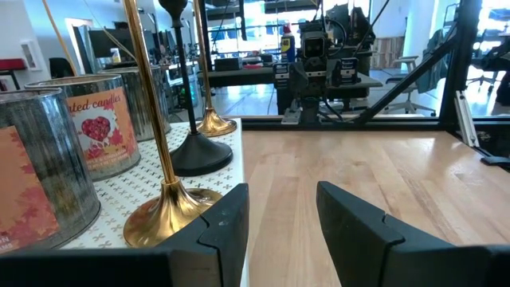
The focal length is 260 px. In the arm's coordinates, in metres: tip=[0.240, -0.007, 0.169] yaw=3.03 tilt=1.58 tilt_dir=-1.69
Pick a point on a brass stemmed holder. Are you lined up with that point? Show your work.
Brass stemmed holder: pixel (170, 210)
Going straight down, the gripper lands: below the picture
Offset right in the picture ≈ -0.061 m
Offset up in the picture ≈ 0.031 m
Picture right, in the arm's axes = (cos(yaw), sin(yaw)) = (cos(3.03), sin(3.03)) = (-0.994, 0.111)
Picture up, in the arm's axes = (-sin(yaw), cos(yaw)) = (-0.111, -0.994)
Move = offset right × picture right + offset up × picture up = -0.061 × (-0.994, 0.111) + 0.031 × (-0.111, -0.994) = (0.057, -0.038) m
Goal = tip + move = (0.240, -0.007) + (0.057, -0.038) = (0.297, -0.045) m
Distance to move = √(0.057² + (-0.038)²) = 0.069 m
Lined up (within 0.02 m)? 0.069 ≥ 0.02, so no
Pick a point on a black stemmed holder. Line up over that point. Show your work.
Black stemmed holder: pixel (202, 155)
Going straight down, the gripper lands: below the picture
Offset right in the picture ≈ -0.063 m
Offset up in the picture ≈ 0.128 m
Picture right, in the arm's axes = (cos(yaw), sin(yaw)) = (cos(3.03), sin(3.03)) = (-0.994, 0.111)
Picture up, in the arm's axes = (-sin(yaw), cos(yaw)) = (-0.111, -0.994)
Move = offset right × picture right + offset up × picture up = -0.063 × (-0.994, 0.111) + 0.128 × (-0.111, -0.994) = (0.048, -0.134) m
Goal = tip + move = (0.240, -0.007) + (0.048, -0.134) = (0.288, -0.141) m
Distance to move = √(0.048² + (-0.134)²) = 0.142 m
Lined up already (within 0.02 m)? 0.142 ≥ 0.02, so no
